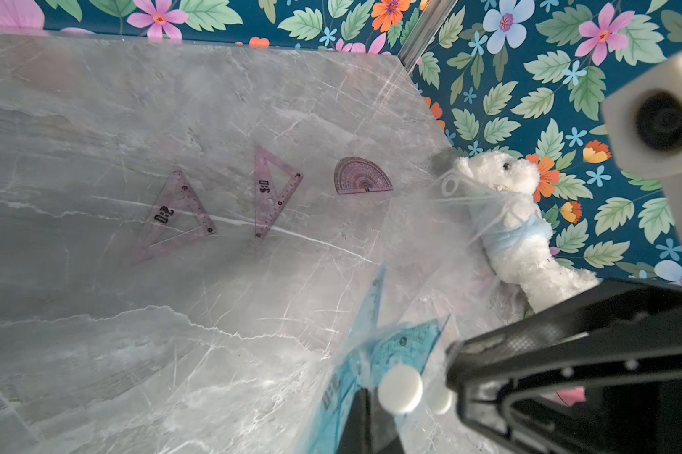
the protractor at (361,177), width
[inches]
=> Around 2.2 in
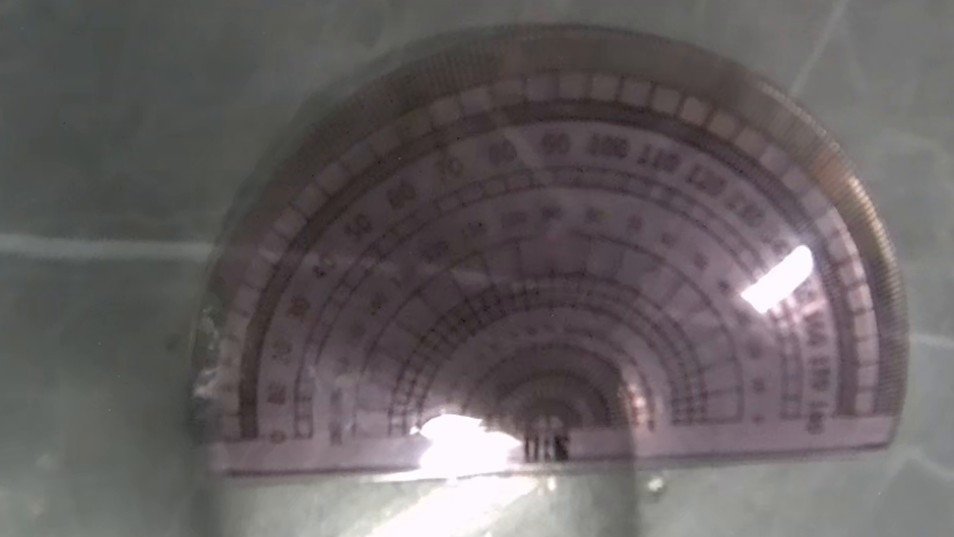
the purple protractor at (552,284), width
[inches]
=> Around 2.2 in
